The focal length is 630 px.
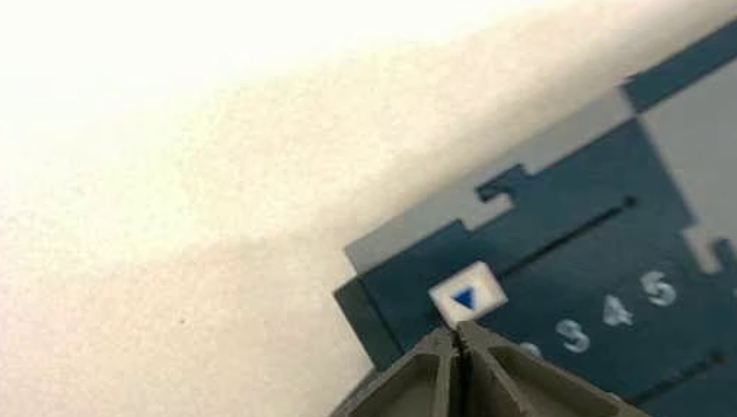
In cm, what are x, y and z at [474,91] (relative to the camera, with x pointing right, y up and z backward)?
(4.7, 5.2, -27.9)

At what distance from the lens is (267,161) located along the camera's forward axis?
293 millimetres

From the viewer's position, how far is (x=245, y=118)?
0.964 feet

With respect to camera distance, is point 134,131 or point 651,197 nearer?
point 651,197

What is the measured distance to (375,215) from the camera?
0.942 feet

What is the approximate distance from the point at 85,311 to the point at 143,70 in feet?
0.383

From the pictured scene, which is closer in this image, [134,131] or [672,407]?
[672,407]

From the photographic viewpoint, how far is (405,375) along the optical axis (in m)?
0.105

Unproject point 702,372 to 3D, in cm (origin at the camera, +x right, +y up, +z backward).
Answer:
(10.5, -5.1, -18.7)

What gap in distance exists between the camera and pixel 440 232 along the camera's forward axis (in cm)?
19.7

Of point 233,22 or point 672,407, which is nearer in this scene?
point 672,407

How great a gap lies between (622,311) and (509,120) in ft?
0.373

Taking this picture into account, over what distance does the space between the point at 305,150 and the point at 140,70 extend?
8.4 cm

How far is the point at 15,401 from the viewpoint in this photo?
1.030 feet

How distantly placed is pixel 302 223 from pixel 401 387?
0.196 metres

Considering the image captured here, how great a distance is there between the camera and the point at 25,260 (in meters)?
0.311

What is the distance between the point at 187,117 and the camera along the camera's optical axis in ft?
0.975

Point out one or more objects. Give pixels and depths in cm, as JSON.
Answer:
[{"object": "top slider", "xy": [450, 302], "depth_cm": 19.2}]
